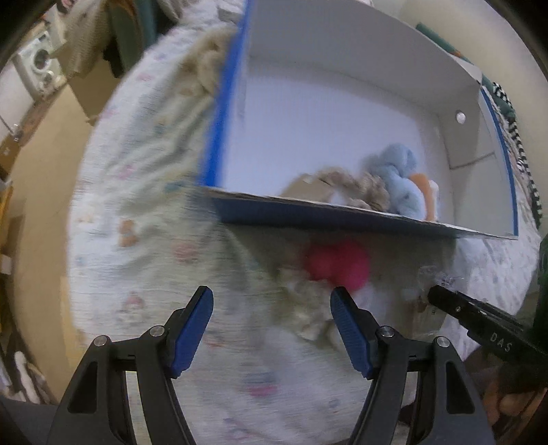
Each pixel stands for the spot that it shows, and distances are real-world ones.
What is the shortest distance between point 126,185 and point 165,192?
1.89 inches

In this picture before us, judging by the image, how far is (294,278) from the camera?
0.159 metres

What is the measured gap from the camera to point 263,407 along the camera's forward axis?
0.418 ft

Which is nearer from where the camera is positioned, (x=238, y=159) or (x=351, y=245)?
(x=351, y=245)

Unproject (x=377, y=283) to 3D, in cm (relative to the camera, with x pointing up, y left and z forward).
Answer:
(-4.9, -10.2, 18.1)

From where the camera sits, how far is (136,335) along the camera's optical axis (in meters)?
0.131

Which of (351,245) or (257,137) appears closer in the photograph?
(351,245)

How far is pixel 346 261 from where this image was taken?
0.488 feet

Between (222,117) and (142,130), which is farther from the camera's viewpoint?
(142,130)

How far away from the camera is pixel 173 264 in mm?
158

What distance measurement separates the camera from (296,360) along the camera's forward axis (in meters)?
0.147

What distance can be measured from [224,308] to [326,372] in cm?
10.2

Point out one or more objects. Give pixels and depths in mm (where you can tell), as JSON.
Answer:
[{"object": "beige scrunchie", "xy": [356, 186], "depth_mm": 193}, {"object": "light blue plush", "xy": [400, 178], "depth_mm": 180}, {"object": "washing machine", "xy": [37, 65]}, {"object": "wooden floor", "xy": [41, 178]}]

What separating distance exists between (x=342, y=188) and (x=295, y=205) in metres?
0.137

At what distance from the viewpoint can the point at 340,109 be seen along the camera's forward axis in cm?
21.1

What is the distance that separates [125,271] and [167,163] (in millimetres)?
111

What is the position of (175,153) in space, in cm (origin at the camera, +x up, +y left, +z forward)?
(8.1, 9.9, 19.1)

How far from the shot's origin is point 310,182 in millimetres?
190
